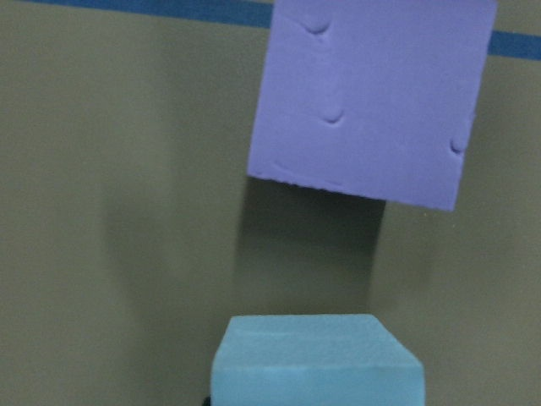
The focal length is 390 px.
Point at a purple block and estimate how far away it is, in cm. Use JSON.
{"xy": [373, 101], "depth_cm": 10.9}
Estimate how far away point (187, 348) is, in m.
0.177
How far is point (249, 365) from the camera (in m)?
0.102
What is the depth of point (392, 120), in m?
0.109
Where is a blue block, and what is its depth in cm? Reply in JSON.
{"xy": [317, 359], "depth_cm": 10.7}
